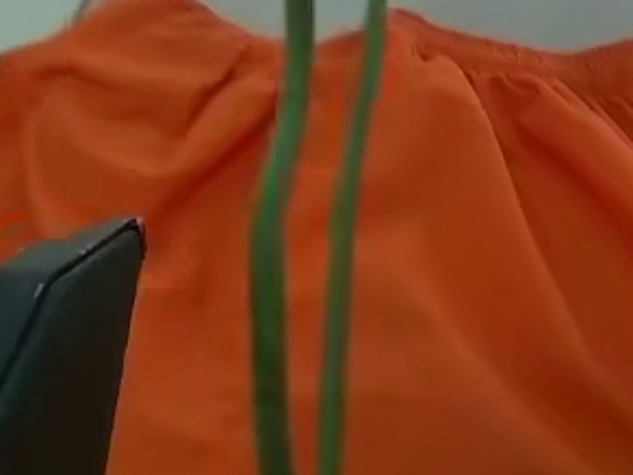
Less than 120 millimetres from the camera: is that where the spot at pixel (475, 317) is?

no

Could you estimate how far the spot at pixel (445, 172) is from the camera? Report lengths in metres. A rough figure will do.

roughly 0.31 metres

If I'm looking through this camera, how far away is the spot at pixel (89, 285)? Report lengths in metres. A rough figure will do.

roughly 0.08 metres

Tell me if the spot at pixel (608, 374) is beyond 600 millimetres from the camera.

no

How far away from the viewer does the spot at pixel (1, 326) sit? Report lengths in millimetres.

roughly 72 millimetres

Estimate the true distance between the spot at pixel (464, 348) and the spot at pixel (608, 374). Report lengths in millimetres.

roughly 42 millimetres

